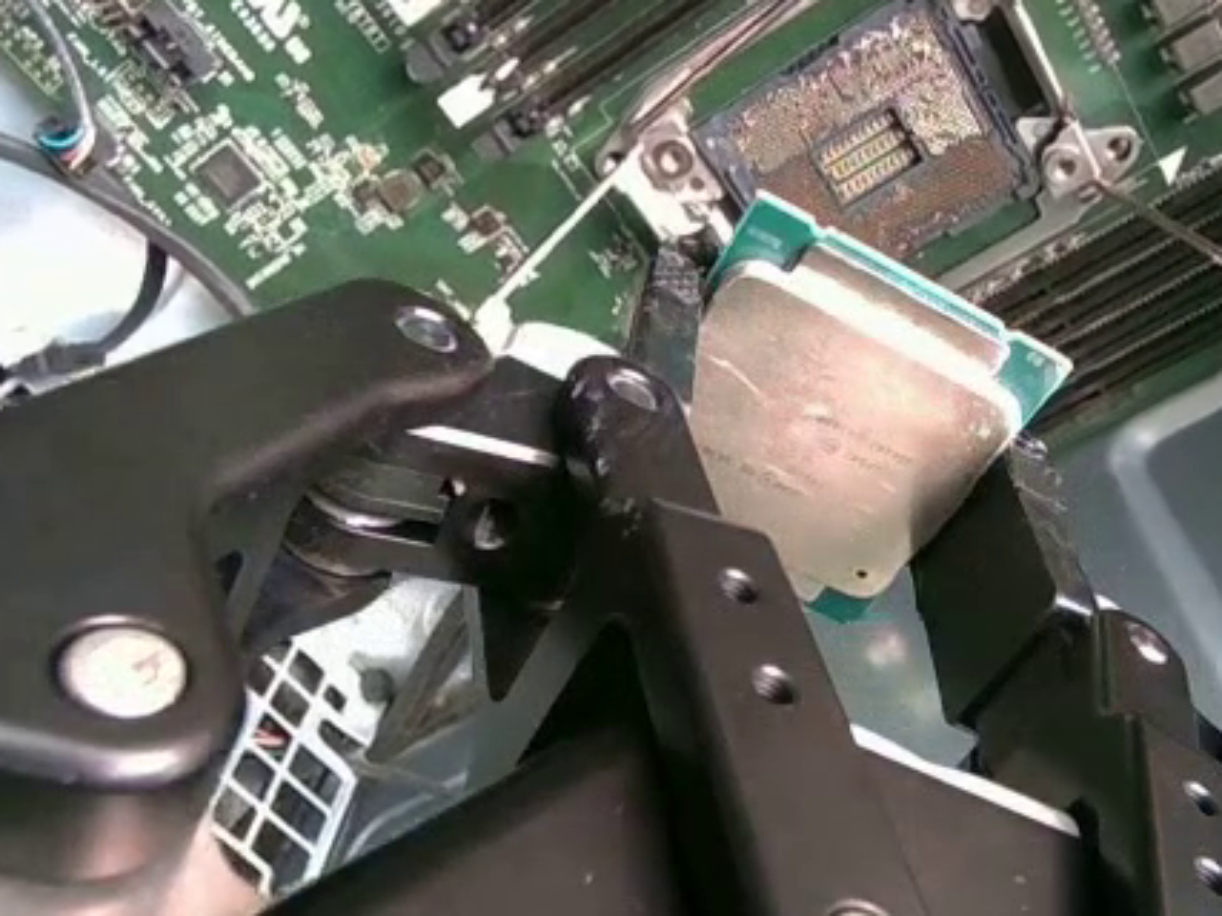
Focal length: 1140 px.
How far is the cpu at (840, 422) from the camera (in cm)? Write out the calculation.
True span ≈ 4.0 cm
Endpoints: (700, 343), (966, 494)
Apparent span = √((966 − 700)² + (494 − 343)²) = 306 px
Depth = focal length × true span ÷ apparent span = 1140 × 4.0 ÷ 306 = 14.9 cm
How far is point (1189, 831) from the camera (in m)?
0.090
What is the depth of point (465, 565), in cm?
10.8
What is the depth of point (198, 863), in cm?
6.3
